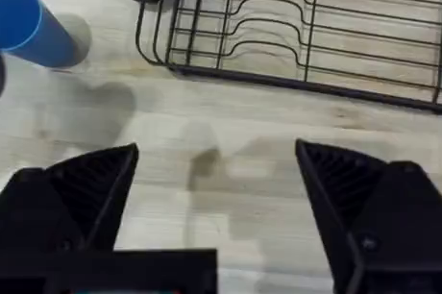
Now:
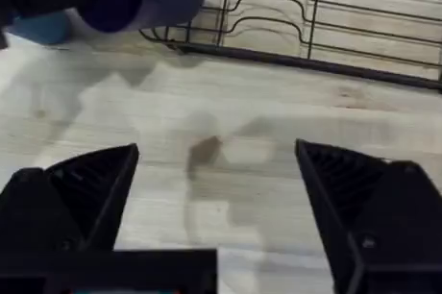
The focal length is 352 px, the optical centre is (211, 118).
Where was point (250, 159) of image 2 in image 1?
[249, 179]
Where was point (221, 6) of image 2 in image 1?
[220, 30]
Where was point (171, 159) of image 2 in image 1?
[171, 179]
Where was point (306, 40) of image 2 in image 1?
[303, 63]
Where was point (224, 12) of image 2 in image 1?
[223, 36]
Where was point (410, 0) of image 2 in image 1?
[403, 24]
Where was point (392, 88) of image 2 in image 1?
[387, 109]
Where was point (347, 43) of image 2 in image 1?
[342, 66]
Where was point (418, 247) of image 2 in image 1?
on the gripper
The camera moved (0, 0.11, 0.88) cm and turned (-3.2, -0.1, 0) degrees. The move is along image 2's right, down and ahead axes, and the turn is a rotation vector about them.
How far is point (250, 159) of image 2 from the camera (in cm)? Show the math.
Match in image 1: (249, 179)
Lens distortion: small
With the camera's turn undone = (249, 179) rotated by (3.2, 0.1, 0) degrees = (249, 159)
Parallax in x = 249 − 250 = -1 px, too small to triangulate
Depth ≈ 42.6 cm
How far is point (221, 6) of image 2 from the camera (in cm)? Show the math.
Match in image 1: (220, 30)
Lens distortion: small
With the camera's turn undone = (220, 30) rotated by (3.2, 0.1, 0) degrees = (221, 9)
Parallax in y = 9 − 6 = 3 px, too small to triangulate
Depth ≈ 44.3 cm
